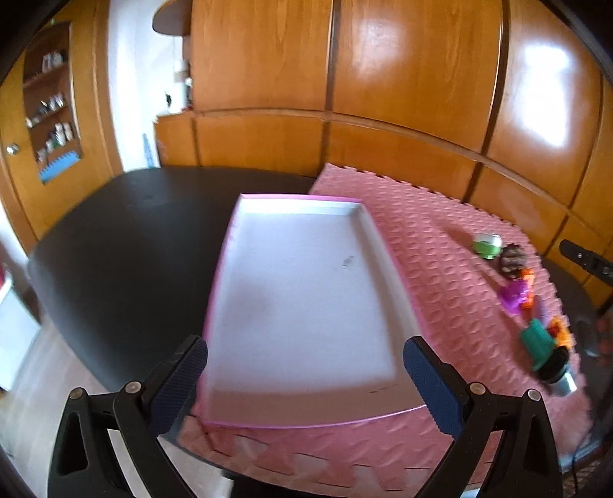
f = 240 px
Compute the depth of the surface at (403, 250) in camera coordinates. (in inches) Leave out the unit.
12.7

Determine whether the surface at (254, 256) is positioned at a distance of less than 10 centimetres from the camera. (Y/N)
N

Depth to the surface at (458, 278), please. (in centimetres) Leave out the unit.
29.4

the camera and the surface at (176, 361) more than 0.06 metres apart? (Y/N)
Y

